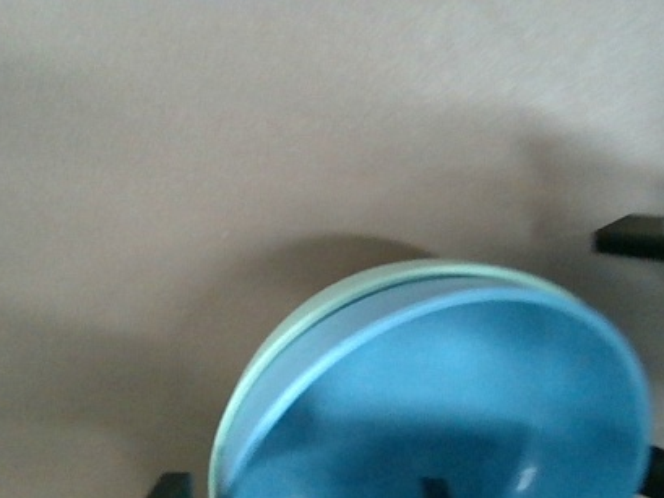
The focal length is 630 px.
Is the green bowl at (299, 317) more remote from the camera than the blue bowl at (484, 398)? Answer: No.
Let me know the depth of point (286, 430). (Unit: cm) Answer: 19
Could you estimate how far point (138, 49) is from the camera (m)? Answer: 0.19
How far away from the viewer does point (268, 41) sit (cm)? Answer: 20
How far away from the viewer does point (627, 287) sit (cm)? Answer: 24
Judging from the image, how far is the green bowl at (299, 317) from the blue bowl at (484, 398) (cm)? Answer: 7
